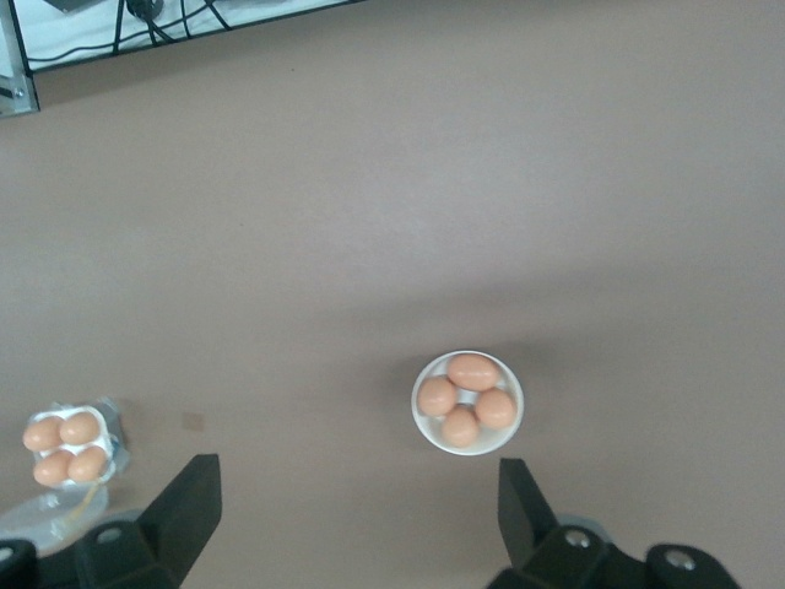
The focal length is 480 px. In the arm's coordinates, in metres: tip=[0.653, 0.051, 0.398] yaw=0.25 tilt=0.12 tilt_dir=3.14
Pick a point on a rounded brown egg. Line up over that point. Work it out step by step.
Rounded brown egg: pixel (494, 408)
Where the gripper would land: (424, 317)
Error right in the image ≈ 0.078 m
Error up in the image ≈ -0.093 m
Image right, in the arm's axes = (cos(yaw), sin(yaw)) = (cos(0.25), sin(0.25)) = (0.969, 0.247)
Image up, in the arm's axes = (-sin(yaw), cos(yaw)) = (-0.247, 0.969)
Move = error right * image right + error up * image up = 0.078 * (0.969, 0.247) + (-0.093) * (-0.247, 0.969) = (0.099, -0.071) m
Target = tip + move = (0.653, 0.051) + (0.099, -0.071) = (0.752, -0.020) m
Length of the move = sqrt(0.099^2 + (-0.071)^2) = 0.122 m
Lined up before the move (within 0.02 m)? 0.122 >= 0.02, so no
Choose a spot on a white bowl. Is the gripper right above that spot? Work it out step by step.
White bowl: pixel (488, 441)
Where the gripper would land: (424, 317)
Error right in the image ≈ 0.073 m
Error up in the image ≈ -0.134 m
Image right, in the arm's axes = (cos(yaw), sin(yaw)) = (cos(0.25), sin(0.25)) = (0.969, 0.247)
Image up, in the arm's axes = (-sin(yaw), cos(yaw)) = (-0.247, 0.969)
Move = error right * image right + error up * image up = 0.073 * (0.969, 0.247) + (-0.134) * (-0.247, 0.969) = (0.104, -0.112) m
Target = tip + move = (0.653, 0.051) + (0.104, -0.112) = (0.757, -0.061) m
Length of the move = sqrt(0.104^2 + (-0.112)^2) = 0.153 m
Lined up (within 0.02 m)? 0.153 >= 0.02, so no
